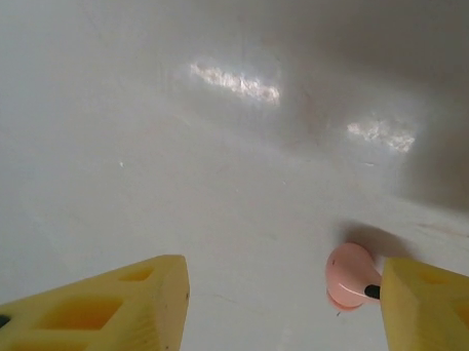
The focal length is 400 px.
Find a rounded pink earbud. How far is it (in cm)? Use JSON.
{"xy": [350, 271], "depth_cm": 11.2}
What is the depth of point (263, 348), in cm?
16.6
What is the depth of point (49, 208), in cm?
17.2
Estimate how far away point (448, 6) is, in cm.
7.9
